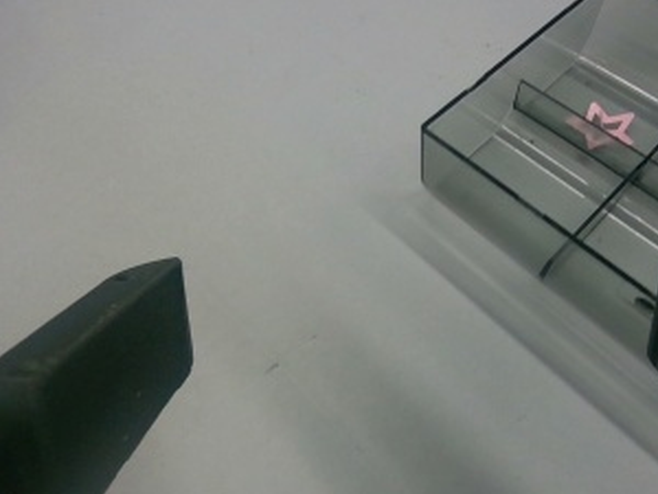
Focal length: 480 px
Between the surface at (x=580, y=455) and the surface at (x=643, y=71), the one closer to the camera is the surface at (x=580, y=455).
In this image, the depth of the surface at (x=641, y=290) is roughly 13 cm.
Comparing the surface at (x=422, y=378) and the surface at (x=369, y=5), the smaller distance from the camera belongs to the surface at (x=422, y=378).
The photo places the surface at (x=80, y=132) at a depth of 25 cm.
